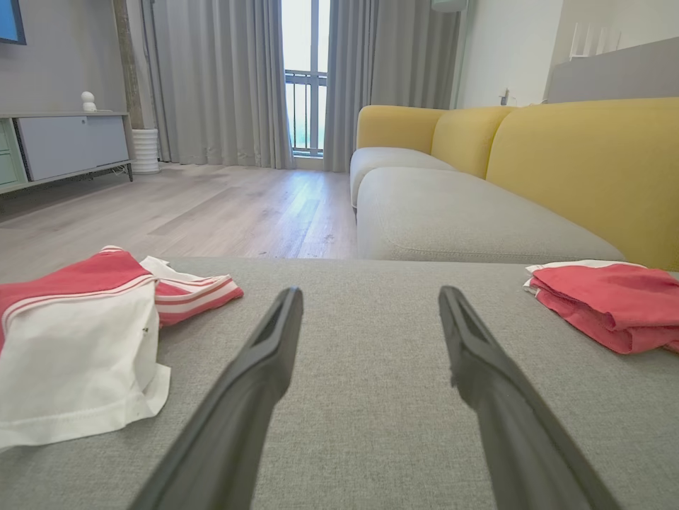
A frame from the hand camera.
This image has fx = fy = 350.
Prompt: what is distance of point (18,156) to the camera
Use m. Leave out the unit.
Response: 1.801

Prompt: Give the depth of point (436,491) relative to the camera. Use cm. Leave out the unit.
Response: 18.5

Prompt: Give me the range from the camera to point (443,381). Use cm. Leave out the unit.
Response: 25.7

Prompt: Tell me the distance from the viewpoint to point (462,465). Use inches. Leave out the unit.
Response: 7.8

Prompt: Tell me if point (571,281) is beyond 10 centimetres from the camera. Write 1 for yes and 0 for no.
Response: 1

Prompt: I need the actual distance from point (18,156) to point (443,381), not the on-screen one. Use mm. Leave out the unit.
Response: 2355

